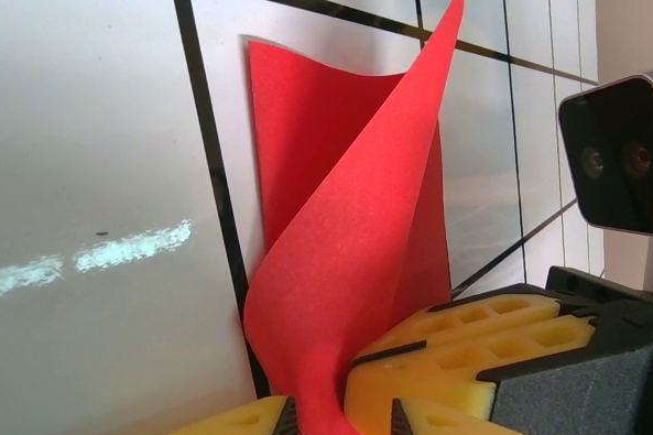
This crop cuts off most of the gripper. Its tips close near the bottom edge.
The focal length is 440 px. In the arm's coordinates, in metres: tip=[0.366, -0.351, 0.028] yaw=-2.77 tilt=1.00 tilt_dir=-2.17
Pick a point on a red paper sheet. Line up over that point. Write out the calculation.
Red paper sheet: pixel (313, 272)
Spot straight below the gripper: (282, 400)
Gap right in the picture ≈ 0.003 m
Gap up in the picture ≈ 0.031 m
Picture right, in the arm's axes = (cos(yaw), sin(yaw)) = (cos(-2.77), sin(-2.77)) = (-0.932, -0.363)
Picture up, in the arm's axes = (-sin(yaw), cos(yaw)) = (0.363, -0.932)
Move = gap right × picture right + gap up × picture up = 0.003 × (-0.932, -0.363) + 0.031 × (0.363, -0.932) = (0.008, -0.030) m
Target = tip + move = (0.366, -0.351) + (0.008, -0.030) = (0.374, -0.381) m
Length of the move = √(0.008² + (-0.030)²) = 0.031 m
Lined up already (within 0.02 m)? 0.031 ≥ 0.02, so no
